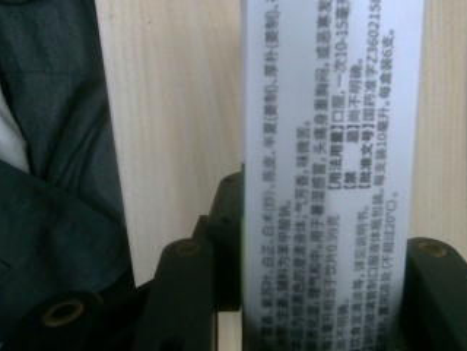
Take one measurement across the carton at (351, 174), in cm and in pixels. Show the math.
Physical size ≈ 3.2 cm
Edges: (246, 174), (411, 175)
Apparent size = √((411 − 246)² + (175 − 174)²) = 165 px
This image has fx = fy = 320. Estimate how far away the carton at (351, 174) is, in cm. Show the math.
Distance from the camera = focal length × physical size ÷ apparent size = 320 × 3.2 ÷ 165 = 6.2 cm
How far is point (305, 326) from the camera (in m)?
0.065
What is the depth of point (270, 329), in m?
0.065
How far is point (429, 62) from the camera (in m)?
0.140
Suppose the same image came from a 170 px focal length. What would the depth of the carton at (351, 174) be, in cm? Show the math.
Distance from the camera = focal length × physical size ÷ apparent size = 170 × 3.2 ÷ 165 = 3.3 cm
